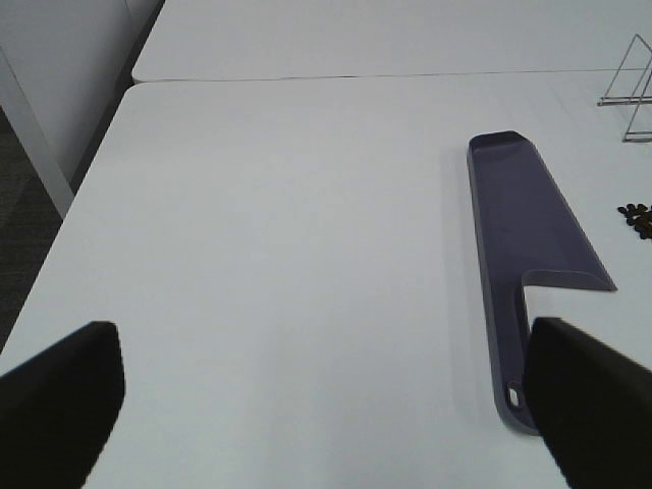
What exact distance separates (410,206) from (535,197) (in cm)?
12.6

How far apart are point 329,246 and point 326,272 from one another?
0.031 metres

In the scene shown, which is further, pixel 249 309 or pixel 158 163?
pixel 158 163

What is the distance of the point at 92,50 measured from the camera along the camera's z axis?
26.66 inches

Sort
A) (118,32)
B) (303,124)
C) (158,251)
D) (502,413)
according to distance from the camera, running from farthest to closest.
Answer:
1. (118,32)
2. (303,124)
3. (158,251)
4. (502,413)

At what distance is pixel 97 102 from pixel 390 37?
0.415 m

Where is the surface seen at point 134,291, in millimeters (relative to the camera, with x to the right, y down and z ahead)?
(-167, 61, 445)

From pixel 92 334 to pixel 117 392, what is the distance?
1.9 cm

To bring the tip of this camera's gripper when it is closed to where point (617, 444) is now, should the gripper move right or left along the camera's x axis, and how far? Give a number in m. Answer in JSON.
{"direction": "right", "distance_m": 0.052}

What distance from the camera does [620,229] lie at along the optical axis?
481mm

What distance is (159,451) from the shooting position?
14.02 inches

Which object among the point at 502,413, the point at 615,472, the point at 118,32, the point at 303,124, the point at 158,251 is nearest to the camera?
the point at 615,472

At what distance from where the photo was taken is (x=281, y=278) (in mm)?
450

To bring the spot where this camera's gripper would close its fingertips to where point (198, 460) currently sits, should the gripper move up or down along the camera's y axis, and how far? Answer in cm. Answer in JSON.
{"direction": "down", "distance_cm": 13.4}

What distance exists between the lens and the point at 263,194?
0.521 metres

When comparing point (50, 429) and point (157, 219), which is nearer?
point (50, 429)

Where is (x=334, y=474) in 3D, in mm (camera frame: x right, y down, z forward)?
(7, 171, 344)

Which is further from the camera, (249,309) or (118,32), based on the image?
(118,32)

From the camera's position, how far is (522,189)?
1.689 feet

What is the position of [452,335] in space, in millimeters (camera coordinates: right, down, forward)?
(104, 92, 409)

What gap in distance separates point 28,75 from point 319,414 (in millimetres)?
438

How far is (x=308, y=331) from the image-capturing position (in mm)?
414

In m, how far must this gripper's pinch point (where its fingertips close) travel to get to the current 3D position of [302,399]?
0.276

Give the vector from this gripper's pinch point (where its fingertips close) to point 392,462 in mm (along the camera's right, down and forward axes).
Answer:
(47, 133, 228)

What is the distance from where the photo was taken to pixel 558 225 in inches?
19.03

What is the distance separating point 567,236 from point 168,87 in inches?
19.73

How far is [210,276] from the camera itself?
45.4 centimetres
